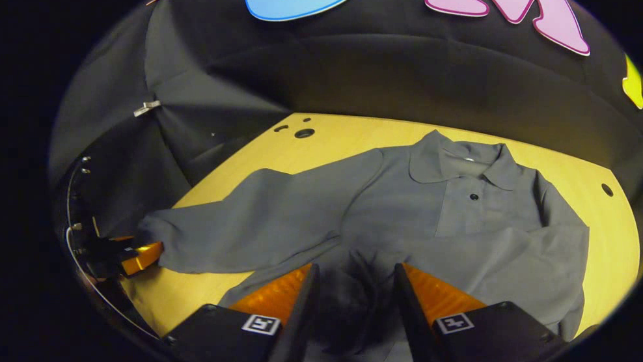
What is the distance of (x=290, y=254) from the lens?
0.249m

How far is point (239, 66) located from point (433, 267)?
28.66 inches

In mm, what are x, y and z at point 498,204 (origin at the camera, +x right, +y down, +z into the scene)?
(272, 43, 239)

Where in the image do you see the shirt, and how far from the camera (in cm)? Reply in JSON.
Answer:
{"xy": [429, 226], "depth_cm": 24.5}

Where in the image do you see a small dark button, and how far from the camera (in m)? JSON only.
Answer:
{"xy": [474, 197], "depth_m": 0.263}

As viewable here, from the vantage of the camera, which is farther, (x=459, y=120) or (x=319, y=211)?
(x=459, y=120)

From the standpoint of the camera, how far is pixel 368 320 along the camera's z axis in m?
0.159

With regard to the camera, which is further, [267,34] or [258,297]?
[267,34]

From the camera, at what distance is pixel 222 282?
239 millimetres

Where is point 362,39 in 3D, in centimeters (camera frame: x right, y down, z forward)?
(7.3, -34.1, 34.3)

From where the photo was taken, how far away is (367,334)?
14.5cm

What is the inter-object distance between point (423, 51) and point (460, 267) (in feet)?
1.475

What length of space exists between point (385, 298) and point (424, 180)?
8.98 inches

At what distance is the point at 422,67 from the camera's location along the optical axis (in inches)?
14.03

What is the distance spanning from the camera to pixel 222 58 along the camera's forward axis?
50.7 centimetres

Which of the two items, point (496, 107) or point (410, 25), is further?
point (496, 107)

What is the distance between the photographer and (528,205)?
211 millimetres

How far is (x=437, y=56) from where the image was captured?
1.027ft

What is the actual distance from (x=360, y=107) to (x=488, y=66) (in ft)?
1.200
